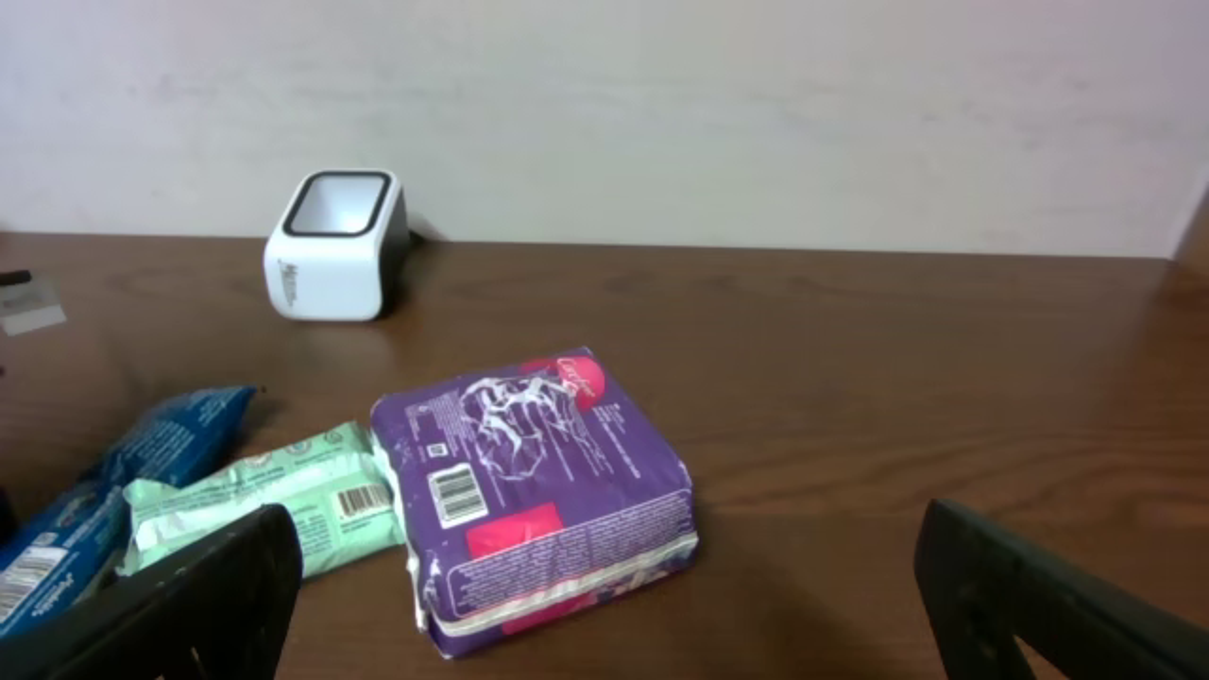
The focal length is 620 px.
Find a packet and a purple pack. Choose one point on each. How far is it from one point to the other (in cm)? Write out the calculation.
Packet: at (316, 475), depth ~ 29.0 cm
Purple pack: at (543, 492), depth ~ 25.2 cm
Difference in the image plane ~ 11.1 cm
Depth difference = 29.0 - 25.2 = 3.8 cm
Total distance = sqrt(difference in the image plane**2 + depth difference**2) = sqrt(11.1**2 + 3.8**2) = 11.7 cm
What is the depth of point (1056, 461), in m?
0.35
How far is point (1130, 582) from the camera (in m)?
0.29
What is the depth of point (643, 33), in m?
0.52
